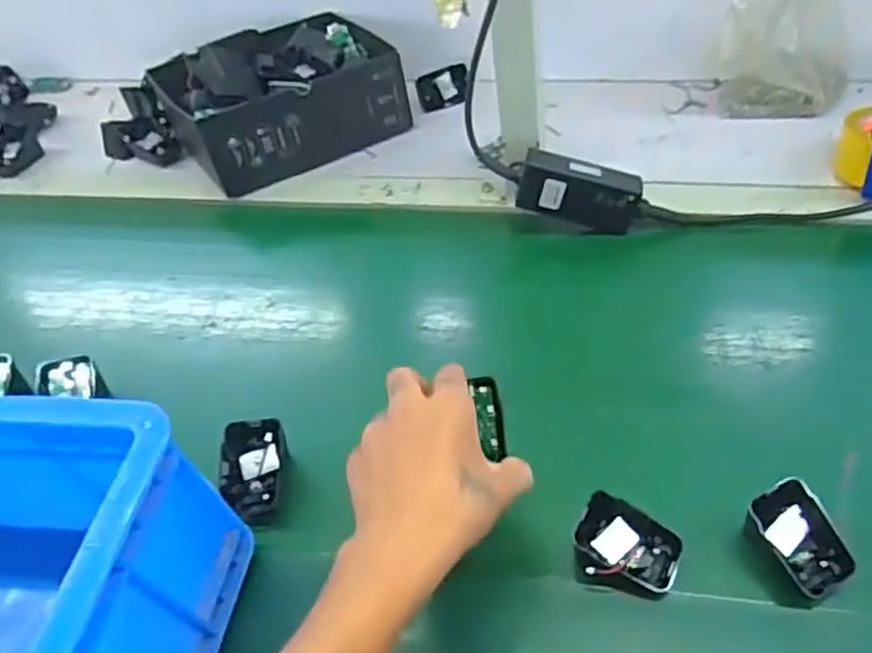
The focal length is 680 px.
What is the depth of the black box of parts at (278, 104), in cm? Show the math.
Endpoints: (178, 138), (397, 54)
Real size ≈ 27.7 cm
Apparent size = sqrt((397 - 178)^2 + (138 - 54)^2) = 235 px
Distance = focal length * real size / apparent size = 680 * 27.7 / 235 = 80.2 cm
